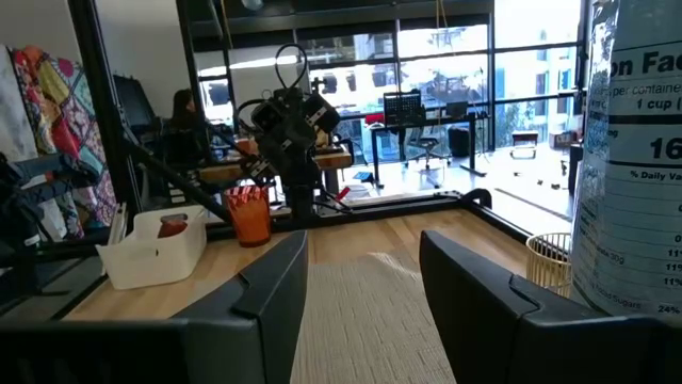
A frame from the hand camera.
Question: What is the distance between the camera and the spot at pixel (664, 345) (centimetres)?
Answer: 3.7 centimeters

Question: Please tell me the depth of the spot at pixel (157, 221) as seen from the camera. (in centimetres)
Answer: 66.7 centimeters

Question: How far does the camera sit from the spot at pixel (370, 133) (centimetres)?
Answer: 361.1 centimeters

